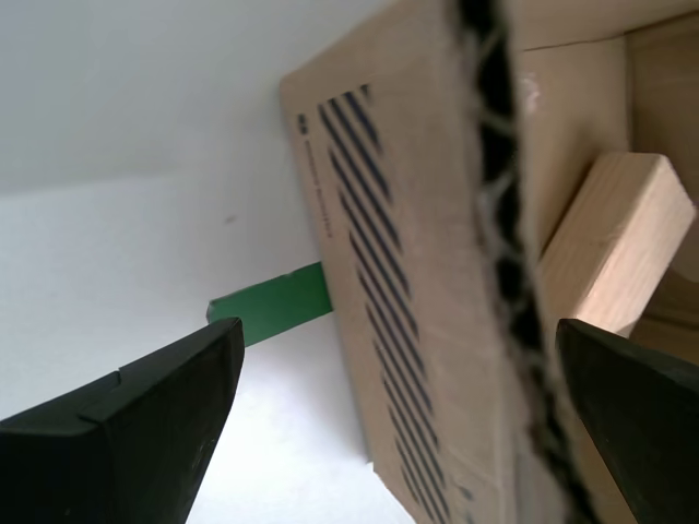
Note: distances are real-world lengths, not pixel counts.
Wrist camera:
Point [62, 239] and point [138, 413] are twelve centimetres apart.
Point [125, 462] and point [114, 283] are twelve centimetres apart.
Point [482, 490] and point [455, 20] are thirteen centimetres apart.
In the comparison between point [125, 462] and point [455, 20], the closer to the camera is point [125, 462].
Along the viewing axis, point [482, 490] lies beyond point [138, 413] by seven centimetres.
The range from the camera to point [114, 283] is sixteen centimetres.
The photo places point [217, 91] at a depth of seventeen centimetres.
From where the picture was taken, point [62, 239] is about fifteen centimetres away.
